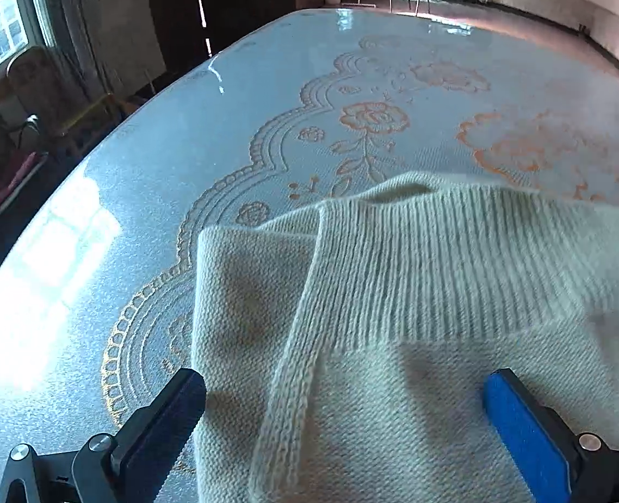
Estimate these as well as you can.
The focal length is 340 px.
A string stretched from the point at <136, 74> to the point at <163, 26> would measure 0.5 m.
Relative to the camera, the point at <97, 80> sits at a depth of 1.8 m.
Between the point at <150, 16> and the point at <216, 30>, the one closer to the camera is the point at <150, 16>.
In camera coordinates, the point at <132, 34> has a depth of 1.9 m.
From where the picture was taken, the point at <163, 26> is about 2.1 m away.
The camera's distance to the point at <136, 74> comes out to 2.1 m.
The point at <151, 92> has a depth from the camera of 2.4 m.
